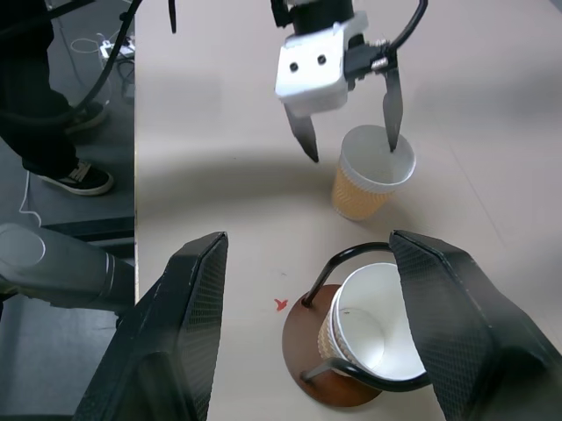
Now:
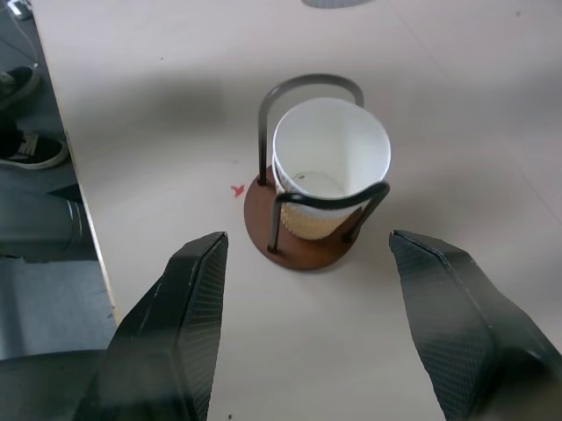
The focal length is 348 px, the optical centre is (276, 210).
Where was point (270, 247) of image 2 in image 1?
[302, 375]
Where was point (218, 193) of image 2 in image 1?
[262, 303]
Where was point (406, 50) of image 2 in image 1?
[461, 196]
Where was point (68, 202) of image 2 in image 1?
[107, 255]
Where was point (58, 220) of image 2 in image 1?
[96, 272]
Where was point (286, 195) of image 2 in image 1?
[343, 361]
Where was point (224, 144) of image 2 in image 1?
[276, 254]
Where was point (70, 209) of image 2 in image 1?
[107, 263]
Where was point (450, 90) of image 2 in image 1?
[499, 246]
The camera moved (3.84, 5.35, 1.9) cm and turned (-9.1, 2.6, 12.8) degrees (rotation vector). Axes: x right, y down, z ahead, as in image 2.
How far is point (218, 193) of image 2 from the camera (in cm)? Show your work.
In image 1: (262, 303)
Lens distortion: small
With the camera's turn undone = (262, 303) rotated by (9.1, -2.6, -12.8) degrees = (261, 249)
Disparity in y = 249 − 193 = 56 px
Pixels from centre = 249 − 210 = 39 px
Depth = (focal length × move down − pixels from centre × move ahead) / disparity = (348 × 5.35 − 39 × 1.9) / 56 = (1861.8 − 74.1) / 56 = 1787.7 / 56 = 31.9 cm
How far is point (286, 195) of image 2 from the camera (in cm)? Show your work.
In image 1: (343, 361)
Lens distortion: small
With the camera's turn undone = (343, 361) rotated by (9.1, -2.6, -12.8) degrees = (348, 283)
Disparity in y = 283 − 195 = 88 px
Pixels from centre = 283 − 210 = 73 px
Depth = (focal length × move down − pixels from centre × move ahead) / disparity = (348 × 5.35 − 73 × 1.9) / 88 = (1861.8 − 138.7) / 88 = 1723.1 / 88 = 19.6 cm
